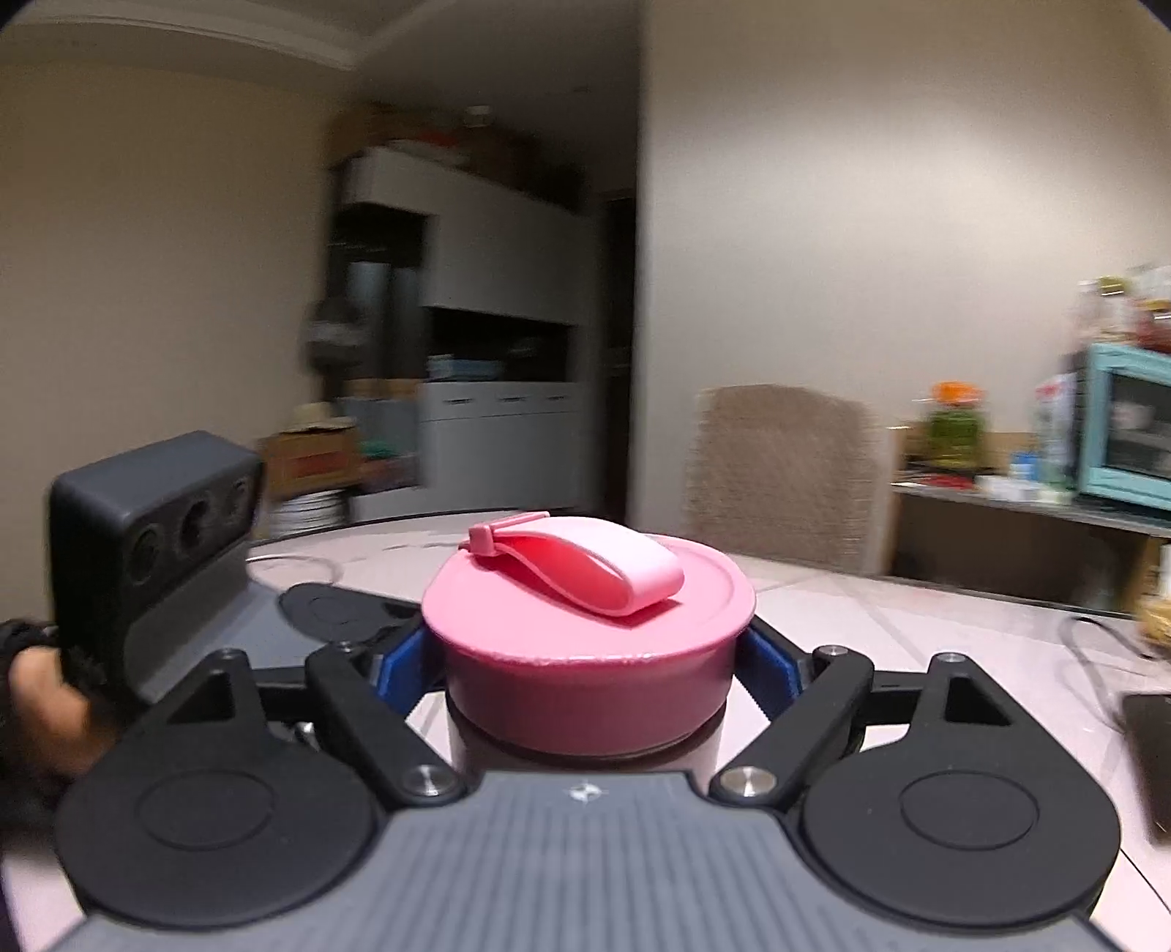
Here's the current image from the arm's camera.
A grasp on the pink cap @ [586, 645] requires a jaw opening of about 3 inches.
